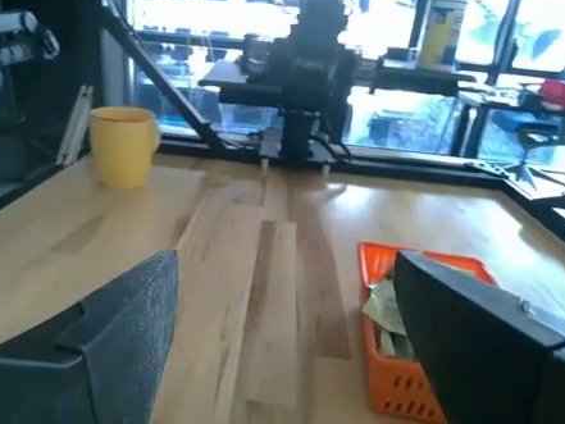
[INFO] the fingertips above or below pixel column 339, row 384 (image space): above
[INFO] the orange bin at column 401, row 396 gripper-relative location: right 8.4 cm, down 15.8 cm, forward 10.7 cm
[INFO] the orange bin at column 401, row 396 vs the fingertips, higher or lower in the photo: lower
